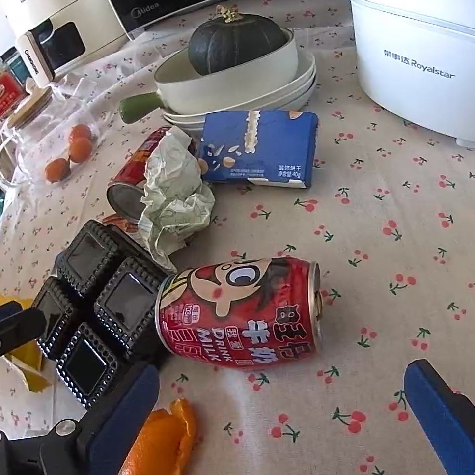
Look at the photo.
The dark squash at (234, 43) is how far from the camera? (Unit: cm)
Roughly 21.1 centimeters.
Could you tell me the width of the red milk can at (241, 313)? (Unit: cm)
Roughly 5.6 centimeters.
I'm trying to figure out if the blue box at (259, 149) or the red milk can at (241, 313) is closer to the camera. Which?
The red milk can.
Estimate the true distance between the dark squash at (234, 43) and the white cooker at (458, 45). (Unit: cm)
Roughly 18.9 centimeters.
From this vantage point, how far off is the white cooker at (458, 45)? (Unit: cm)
Roughly 14.5 centimeters.
